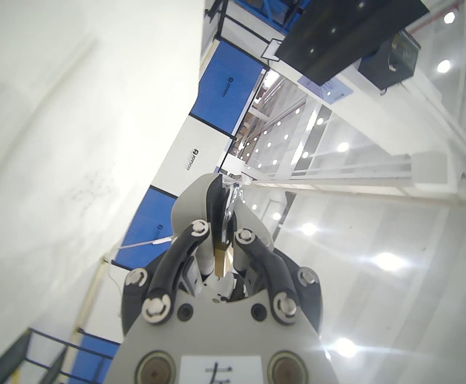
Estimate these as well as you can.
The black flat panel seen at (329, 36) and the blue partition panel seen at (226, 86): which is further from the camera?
The blue partition panel
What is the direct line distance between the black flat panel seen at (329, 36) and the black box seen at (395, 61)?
Around 142.3 centimeters
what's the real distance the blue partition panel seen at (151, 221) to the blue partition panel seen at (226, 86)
Around 265.8 centimeters
